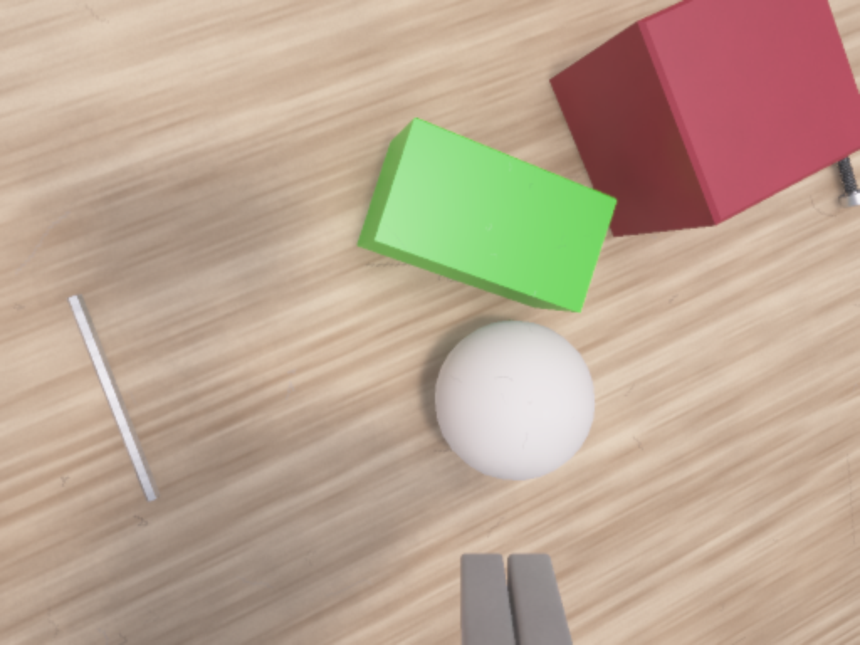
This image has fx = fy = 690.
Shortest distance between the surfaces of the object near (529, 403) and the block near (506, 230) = 0.7 cm
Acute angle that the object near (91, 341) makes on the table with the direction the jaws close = 72 deg
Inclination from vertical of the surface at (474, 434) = 38 deg
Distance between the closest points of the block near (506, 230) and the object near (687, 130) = 1.2 cm
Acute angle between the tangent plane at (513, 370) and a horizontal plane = 36 deg
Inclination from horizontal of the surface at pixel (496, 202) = 0 deg
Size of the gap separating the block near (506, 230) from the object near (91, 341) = 8.0 cm
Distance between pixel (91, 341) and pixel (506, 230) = 12.3 cm
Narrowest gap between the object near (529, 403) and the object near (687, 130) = 4.4 cm
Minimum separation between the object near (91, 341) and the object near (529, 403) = 8.6 cm
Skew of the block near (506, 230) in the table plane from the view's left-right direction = 19 deg
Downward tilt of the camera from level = 75 deg
